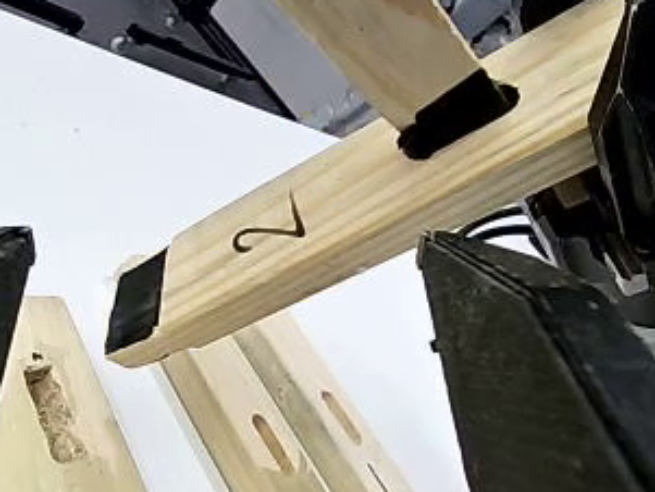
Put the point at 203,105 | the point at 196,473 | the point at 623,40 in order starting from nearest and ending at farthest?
the point at 623,40, the point at 196,473, the point at 203,105

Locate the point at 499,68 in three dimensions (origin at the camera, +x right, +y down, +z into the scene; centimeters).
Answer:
(4.6, -4.8, 18.2)

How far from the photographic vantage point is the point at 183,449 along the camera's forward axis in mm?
285

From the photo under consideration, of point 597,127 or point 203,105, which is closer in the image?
point 597,127

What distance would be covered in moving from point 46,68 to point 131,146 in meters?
0.08

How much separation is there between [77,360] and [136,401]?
0.165 feet

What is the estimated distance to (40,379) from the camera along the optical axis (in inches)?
8.77

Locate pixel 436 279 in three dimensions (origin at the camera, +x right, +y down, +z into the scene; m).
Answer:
(0.015, 0.005, 0.097)

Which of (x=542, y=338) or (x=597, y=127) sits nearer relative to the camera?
(x=542, y=338)

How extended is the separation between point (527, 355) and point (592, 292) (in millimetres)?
10

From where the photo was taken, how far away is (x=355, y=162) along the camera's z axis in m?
0.19

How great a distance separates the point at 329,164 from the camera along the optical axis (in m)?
0.20

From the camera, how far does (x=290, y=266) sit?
7.52 inches

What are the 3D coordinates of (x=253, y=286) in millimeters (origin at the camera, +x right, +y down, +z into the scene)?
(-22, 12, 196)

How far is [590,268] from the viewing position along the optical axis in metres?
0.22

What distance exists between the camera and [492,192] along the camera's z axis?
6.91 inches

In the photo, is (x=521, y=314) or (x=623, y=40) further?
(x=623, y=40)

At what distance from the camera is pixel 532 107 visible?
171mm

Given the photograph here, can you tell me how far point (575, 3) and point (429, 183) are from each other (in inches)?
2.46

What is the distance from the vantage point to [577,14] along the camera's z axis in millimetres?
177

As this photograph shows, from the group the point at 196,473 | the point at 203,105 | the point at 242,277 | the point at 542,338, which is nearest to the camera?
the point at 542,338

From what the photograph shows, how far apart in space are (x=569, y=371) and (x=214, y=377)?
0.820ft
